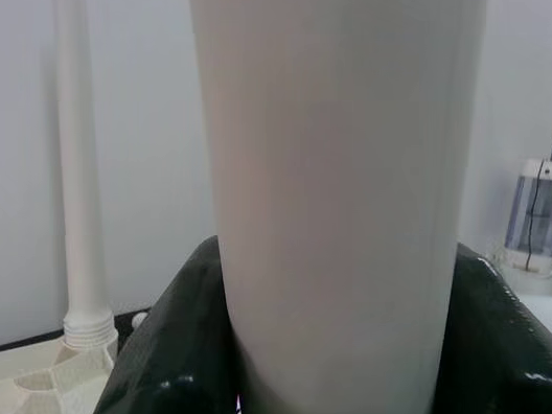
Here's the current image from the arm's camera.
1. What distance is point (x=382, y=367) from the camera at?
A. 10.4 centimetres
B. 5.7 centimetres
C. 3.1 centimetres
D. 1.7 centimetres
B. 5.7 centimetres
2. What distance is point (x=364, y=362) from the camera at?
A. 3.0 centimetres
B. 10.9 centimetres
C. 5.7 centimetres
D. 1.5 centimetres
C. 5.7 centimetres
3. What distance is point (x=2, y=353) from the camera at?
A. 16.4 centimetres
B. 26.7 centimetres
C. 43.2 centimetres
C. 43.2 centimetres
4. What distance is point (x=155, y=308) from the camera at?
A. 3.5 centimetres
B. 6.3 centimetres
B. 6.3 centimetres
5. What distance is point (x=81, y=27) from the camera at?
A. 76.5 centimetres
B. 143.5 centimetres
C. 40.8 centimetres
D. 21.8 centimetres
C. 40.8 centimetres
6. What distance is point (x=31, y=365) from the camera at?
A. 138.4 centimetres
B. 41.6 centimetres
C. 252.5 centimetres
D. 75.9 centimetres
B. 41.6 centimetres
